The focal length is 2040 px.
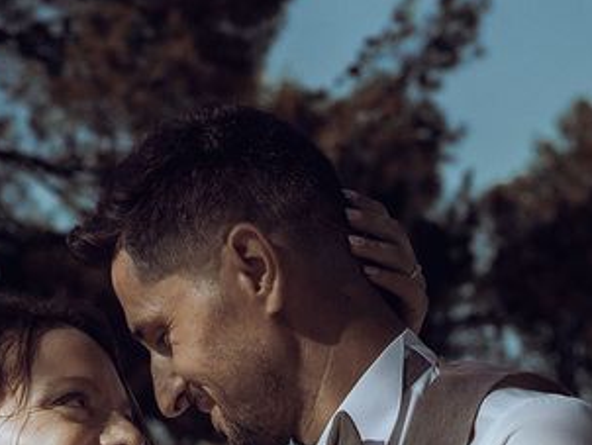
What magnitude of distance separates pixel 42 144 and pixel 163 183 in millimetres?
9498

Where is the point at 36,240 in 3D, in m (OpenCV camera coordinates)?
(-1.51, 0.10, 11.81)

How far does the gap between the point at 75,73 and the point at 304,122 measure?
1.46 meters

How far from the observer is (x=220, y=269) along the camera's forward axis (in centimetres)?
303

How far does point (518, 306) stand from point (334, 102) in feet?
9.58

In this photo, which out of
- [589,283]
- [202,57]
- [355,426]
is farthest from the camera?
[589,283]

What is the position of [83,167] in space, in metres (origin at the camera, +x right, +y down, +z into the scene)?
(-1.28, -0.33, 12.25)

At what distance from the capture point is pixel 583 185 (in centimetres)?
2000

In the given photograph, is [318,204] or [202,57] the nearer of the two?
[318,204]

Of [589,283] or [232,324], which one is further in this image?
[589,283]

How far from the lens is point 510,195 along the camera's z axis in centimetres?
1718

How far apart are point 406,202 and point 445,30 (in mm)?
1406

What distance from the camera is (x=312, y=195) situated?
3065mm

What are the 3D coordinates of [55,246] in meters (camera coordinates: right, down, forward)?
(-1.37, 0.13, 11.57)

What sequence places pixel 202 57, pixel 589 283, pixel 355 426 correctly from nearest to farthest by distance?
pixel 355 426 < pixel 202 57 < pixel 589 283

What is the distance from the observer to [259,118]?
3151 millimetres

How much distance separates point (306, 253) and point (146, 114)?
864 centimetres

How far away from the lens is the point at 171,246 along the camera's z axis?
3.07 metres

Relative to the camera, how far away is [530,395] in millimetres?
2754

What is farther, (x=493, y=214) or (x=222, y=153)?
(x=493, y=214)

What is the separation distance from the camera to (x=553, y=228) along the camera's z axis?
15.8 m

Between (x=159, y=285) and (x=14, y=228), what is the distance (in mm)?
9345

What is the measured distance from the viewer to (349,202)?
3171mm
